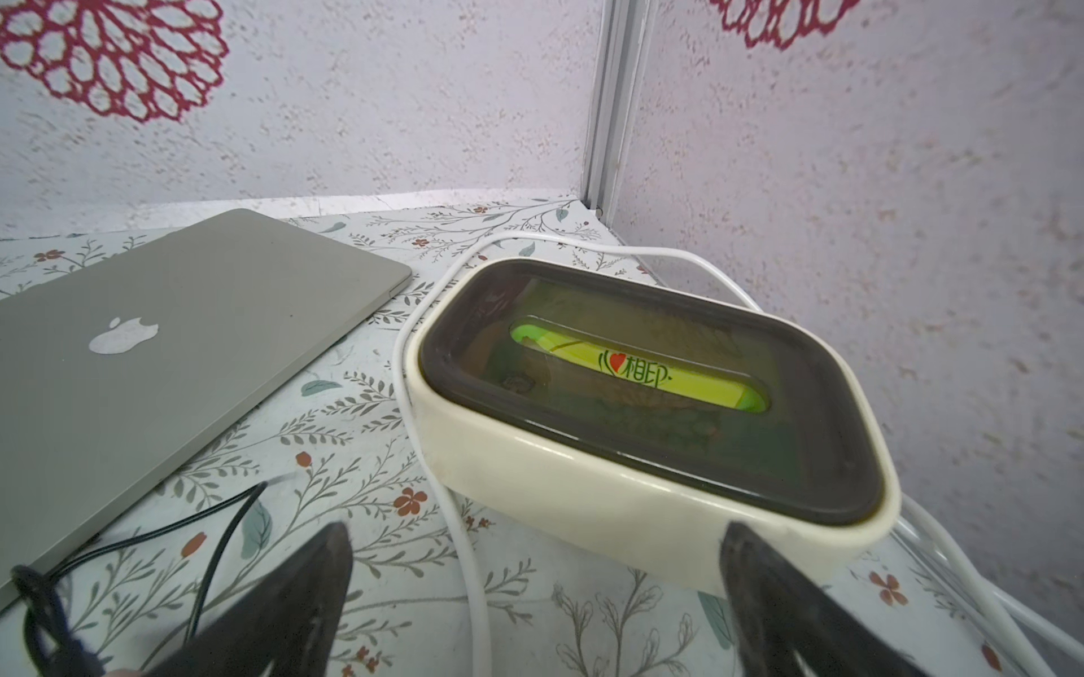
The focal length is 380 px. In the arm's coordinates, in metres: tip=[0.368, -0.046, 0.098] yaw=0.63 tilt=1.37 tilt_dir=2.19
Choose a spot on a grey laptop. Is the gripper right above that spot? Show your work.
Grey laptop: pixel (118, 396)
Going straight down, the gripper lands at: (530, 656)
Gap right in the image ≈ -0.228 m
Gap up in the image ≈ 0.098 m
Image right, in the arm's axes = (cos(yaw), sin(yaw)) = (cos(0.63), sin(0.63)) = (0.808, 0.589)
Image up, in the arm's axes = (-sin(yaw), cos(yaw)) = (-0.589, 0.808)
Move = gap right × image right + gap up × image up = -0.228 × (0.808, 0.589) + 0.098 × (-0.589, 0.808) = (-0.242, -0.055) m
Target = tip + move = (0.368, -0.046) + (-0.242, -0.055) = (0.126, -0.101) m
Length of the move = √((-0.242)² + (-0.055)²) = 0.248 m
Lined up (within 0.02 m)? 0.248 ≥ 0.02, so no
